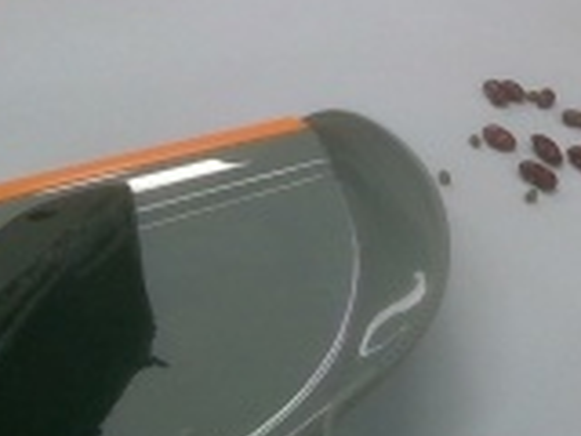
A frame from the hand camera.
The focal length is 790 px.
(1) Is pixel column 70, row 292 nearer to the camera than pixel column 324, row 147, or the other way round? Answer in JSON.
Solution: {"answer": "pixel column 70, row 292"}
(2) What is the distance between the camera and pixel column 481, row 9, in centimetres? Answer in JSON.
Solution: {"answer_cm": 38.9}
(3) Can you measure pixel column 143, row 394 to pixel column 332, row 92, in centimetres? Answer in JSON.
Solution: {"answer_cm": 15.9}
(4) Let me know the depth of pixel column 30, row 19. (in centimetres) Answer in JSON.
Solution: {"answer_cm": 36.4}
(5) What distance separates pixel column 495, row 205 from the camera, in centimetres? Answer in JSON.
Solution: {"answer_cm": 25.6}
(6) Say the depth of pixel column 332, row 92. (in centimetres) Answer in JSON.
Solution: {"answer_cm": 31.5}
